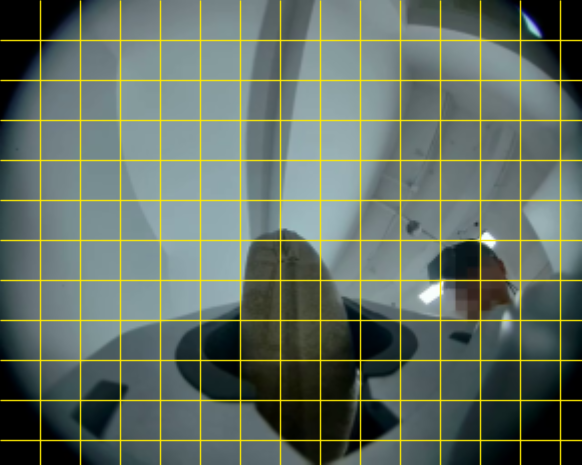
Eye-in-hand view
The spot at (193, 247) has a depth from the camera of 80.5 cm.
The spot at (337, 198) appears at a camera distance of 124.9 cm.
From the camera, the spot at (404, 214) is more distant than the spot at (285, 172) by 96.3 cm.
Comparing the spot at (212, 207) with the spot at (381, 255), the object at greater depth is the spot at (381, 255).
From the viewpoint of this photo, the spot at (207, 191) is 66.4 cm away.
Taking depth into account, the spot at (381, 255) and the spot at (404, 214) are 86.8 cm apart.
